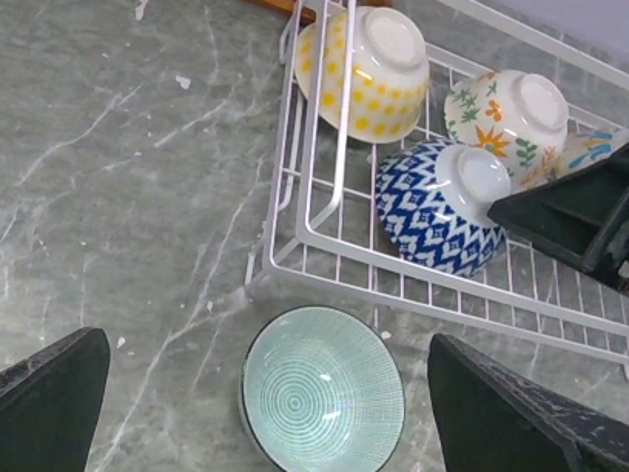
Determine whether the teal bowl located at (x=322, y=394) is positioned at a distance of less than 30 inches from the camera.
a: No b: Yes

b

Depth estimate for the spot at (x=375, y=159), please.
a: 14.9 inches b: 21.5 inches c: 31.0 inches

b

Which one's nearer, the spot at (x=361, y=392) or the spot at (x=187, y=104)?
a: the spot at (x=187, y=104) b: the spot at (x=361, y=392)

b

